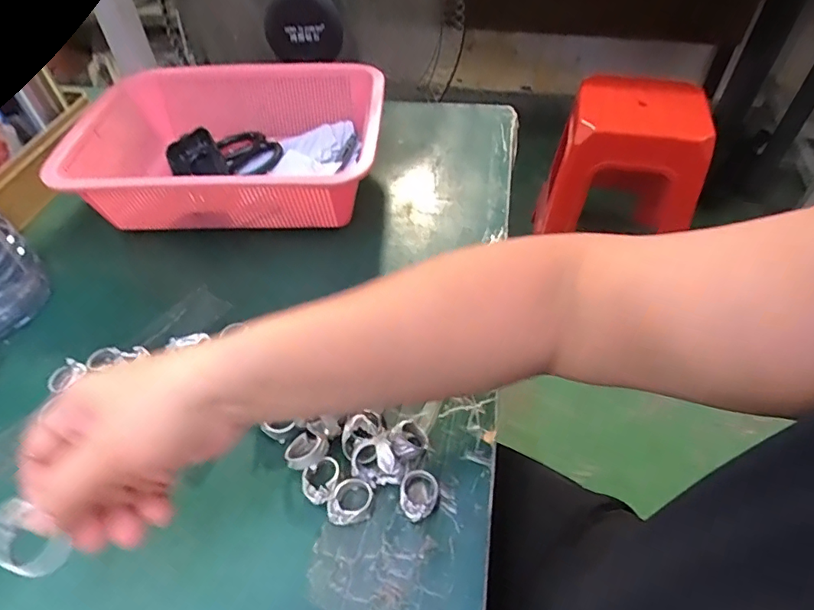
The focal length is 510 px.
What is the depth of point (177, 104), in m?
0.484
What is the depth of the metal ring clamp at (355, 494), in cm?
32.2
